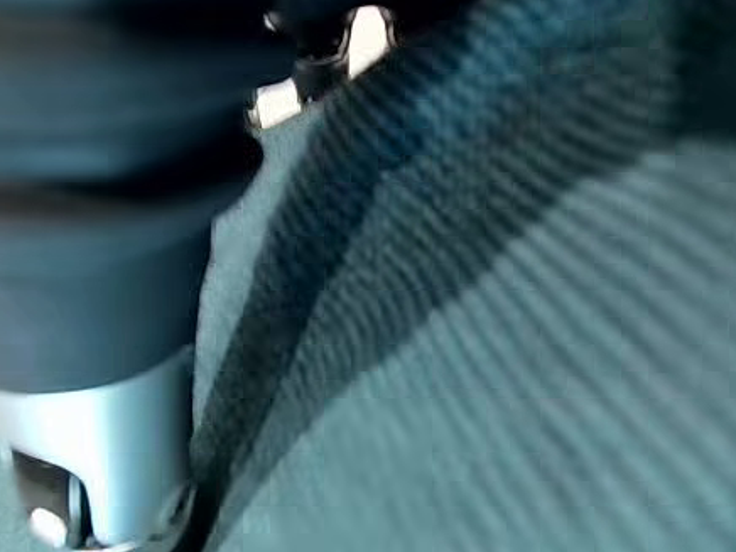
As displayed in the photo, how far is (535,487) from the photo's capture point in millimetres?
64

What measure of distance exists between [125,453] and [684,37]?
0.08 meters

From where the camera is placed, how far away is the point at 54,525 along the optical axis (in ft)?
0.21

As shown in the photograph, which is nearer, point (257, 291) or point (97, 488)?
point (97, 488)

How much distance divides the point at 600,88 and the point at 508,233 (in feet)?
0.07

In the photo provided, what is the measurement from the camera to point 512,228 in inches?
2.89

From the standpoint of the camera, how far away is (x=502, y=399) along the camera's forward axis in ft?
0.23

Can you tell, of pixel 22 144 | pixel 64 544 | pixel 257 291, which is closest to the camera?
pixel 22 144

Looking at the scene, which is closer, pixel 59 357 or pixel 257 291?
pixel 59 357

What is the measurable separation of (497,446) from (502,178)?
0.04 metres

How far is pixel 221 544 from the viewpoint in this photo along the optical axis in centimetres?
7.7

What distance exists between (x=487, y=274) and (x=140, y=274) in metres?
0.04

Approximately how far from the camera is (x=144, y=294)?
2.31 inches

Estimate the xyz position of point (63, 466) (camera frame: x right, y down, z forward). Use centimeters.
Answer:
(-3.8, 2.4, 6.2)

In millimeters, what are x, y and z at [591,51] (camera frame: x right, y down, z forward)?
(29, -29, 75)

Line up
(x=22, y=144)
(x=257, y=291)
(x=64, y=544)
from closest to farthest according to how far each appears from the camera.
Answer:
(x=22, y=144), (x=64, y=544), (x=257, y=291)

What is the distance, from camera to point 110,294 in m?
0.06

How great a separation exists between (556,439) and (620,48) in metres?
0.05

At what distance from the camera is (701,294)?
5.8 centimetres

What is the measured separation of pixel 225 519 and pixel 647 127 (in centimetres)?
7.7

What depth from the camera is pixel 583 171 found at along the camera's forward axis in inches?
2.77

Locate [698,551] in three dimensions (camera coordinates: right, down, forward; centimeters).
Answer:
(3.1, 2.6, 5.4)
